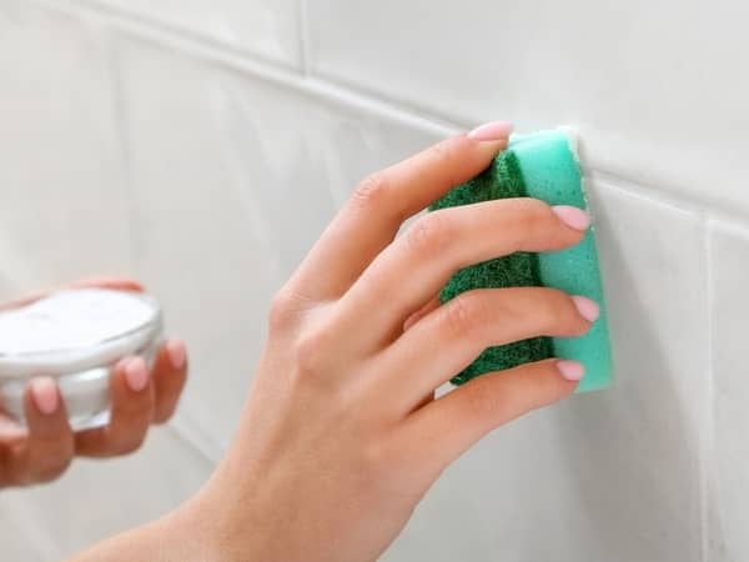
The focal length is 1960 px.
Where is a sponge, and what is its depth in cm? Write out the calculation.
Pixel: (543, 269)
Edges: (521, 136), (578, 391)
Apparent size = sqrt((578 - 521)^2 + (391 - 136)^2) = 261 px
Actual size: about 8.3 cm
Depth = focal length * actual size / apparent size = 1960 * 8.3 / 261 = 62.3 cm
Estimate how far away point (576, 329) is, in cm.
61.4
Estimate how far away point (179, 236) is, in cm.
89.3
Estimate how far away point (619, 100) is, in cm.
60.6
